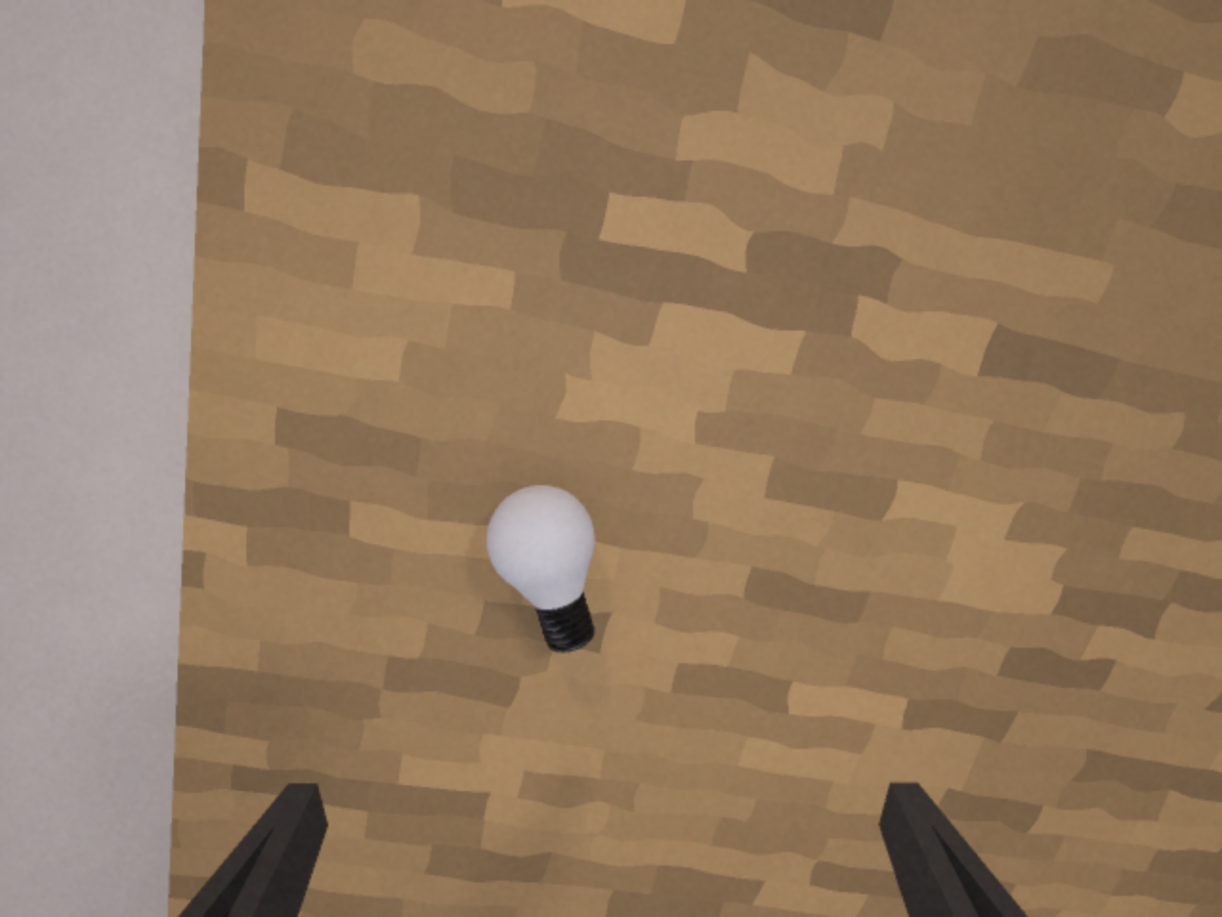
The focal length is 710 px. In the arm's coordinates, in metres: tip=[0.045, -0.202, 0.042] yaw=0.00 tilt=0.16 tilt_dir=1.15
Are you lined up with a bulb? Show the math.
Bulb: at (547, 560)
Going straight down, the gripper lands at: (585, 569)
Error right in the picture ≈ -0.008 m
Error up in the picture ≈ 0.006 m
Picture right, in the arm's axes = (cos(yaw), sin(yaw)) = (cos(0.00), sin(0.00)) = (1.000, 0.000)
Picture up, in the arm's axes = (-sin(yaw), cos(yaw)) = (0.000, 1.000)
Move = error right × picture right + error up × picture up = -0.008 × (1.000, 0.000) + 0.006 × (0.000, 1.000) = (-0.008, 0.006) m
Goal = tip + move = (0.045, -0.202) + (-0.008, 0.006) = (0.037, -0.196) m
Distance to move = √((-0.008)² + 0.006²) = 0.010 m
Lined up (within 0.02 m)? 0.010 < 0.02, so yes
